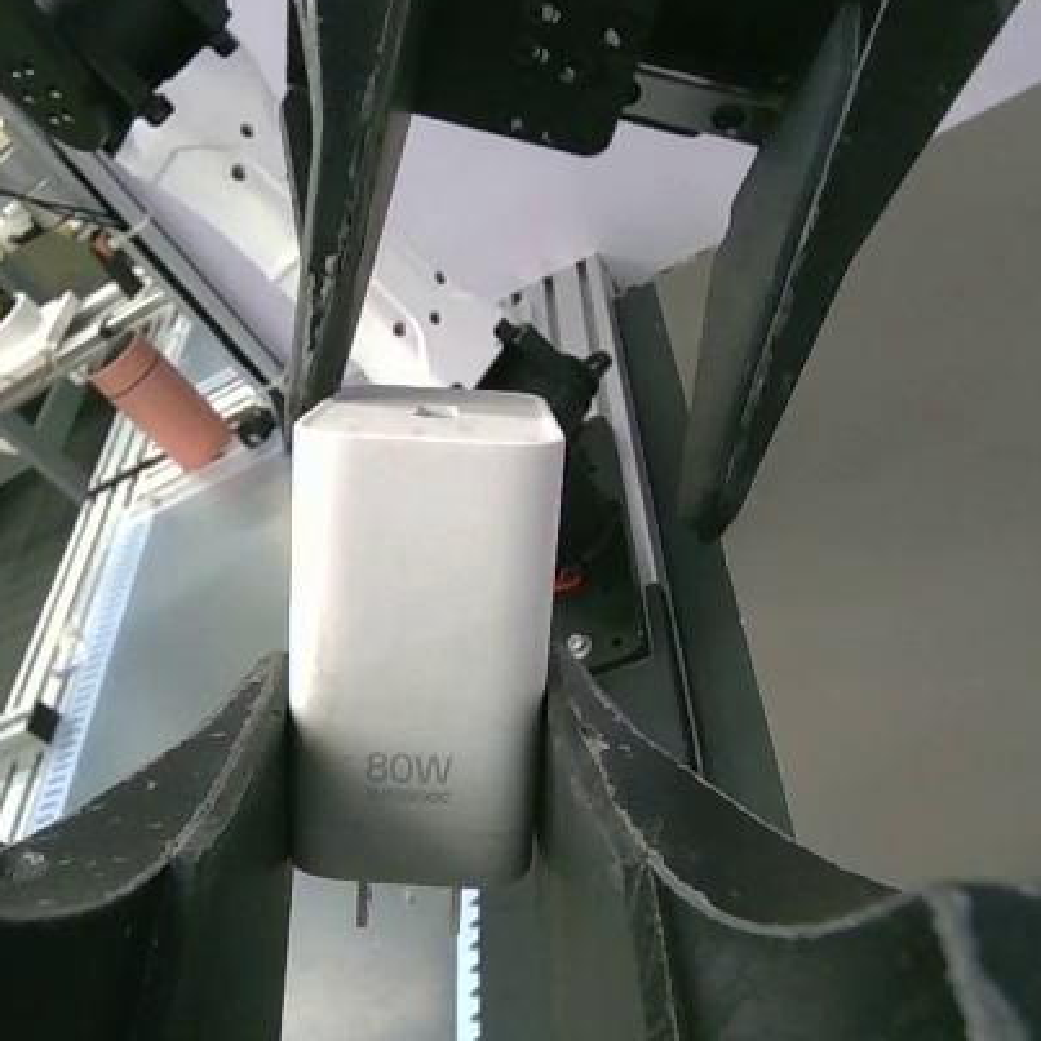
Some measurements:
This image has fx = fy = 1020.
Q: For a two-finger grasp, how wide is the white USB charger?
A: 3.0 centimetres
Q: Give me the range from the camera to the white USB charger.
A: 11.2 centimetres
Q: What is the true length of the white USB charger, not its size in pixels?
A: 6.1 centimetres
